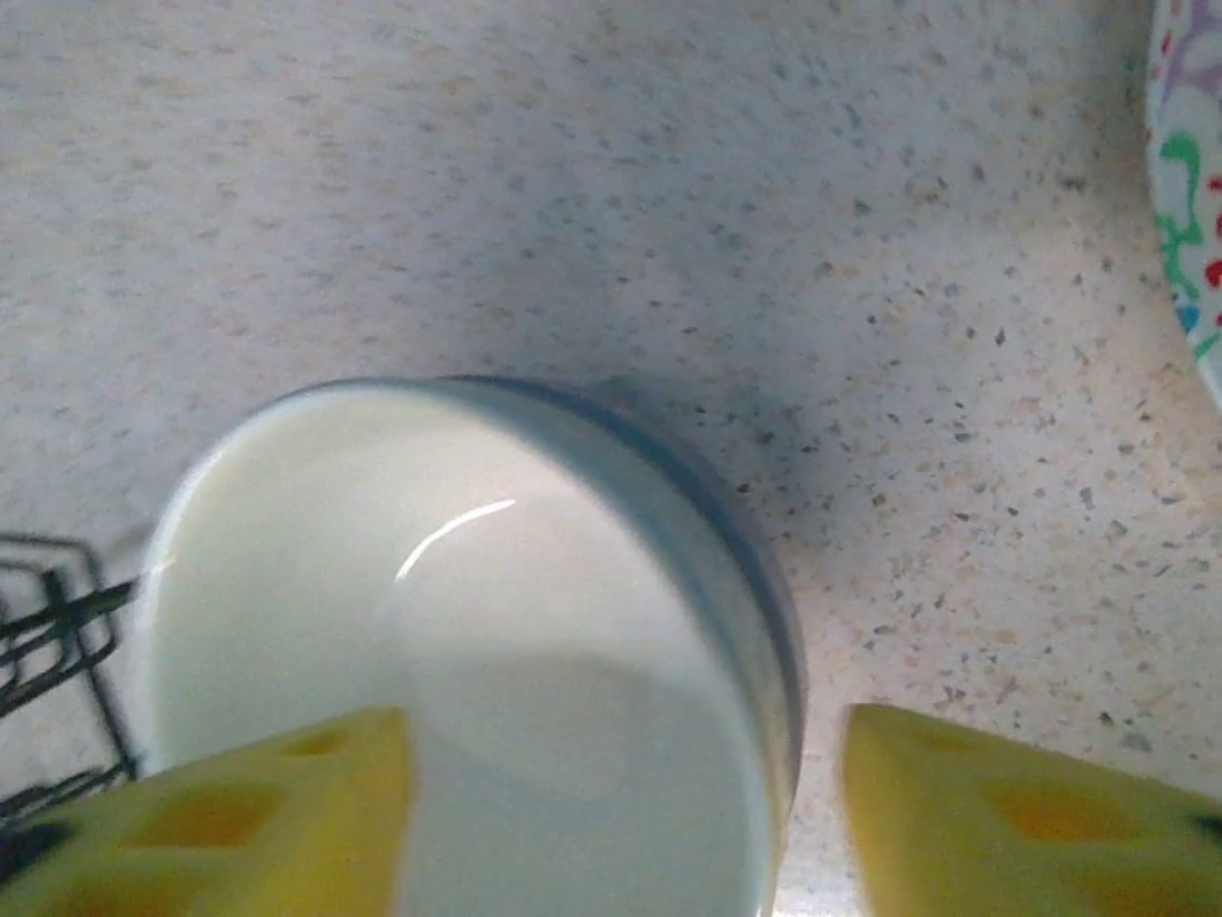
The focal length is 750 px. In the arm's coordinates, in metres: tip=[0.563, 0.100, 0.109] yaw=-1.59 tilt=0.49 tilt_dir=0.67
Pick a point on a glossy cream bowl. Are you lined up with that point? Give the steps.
Glossy cream bowl: at (312, 553)
Going straight down, the gripper lands at: (748, 577)
Offset right in the picture ~ -0.074 m
Offset up in the picture ~ 0.014 m
Picture right, in the arm's axes = (cos(yaw), sin(yaw)) = (cos(-1.59), sin(-1.59)) = (-0.019, -1.000)
Picture up, in the arm's axes = (-sin(yaw), cos(yaw)) = (1.000, -0.019)
Move = offset right * picture right + offset up * picture up = -0.074 * (-0.019, -1.000) + 0.014 * (1.000, -0.019) = (0.015, 0.074) m
Target = tip + move = (0.563, 0.100) + (0.015, 0.074) = (0.578, 0.174) m
Length of the move = sqrt(0.015**2 + 0.074**2) = 0.076 m
Lined up (within 0.02 m)? 0.076 >= 0.02, so no
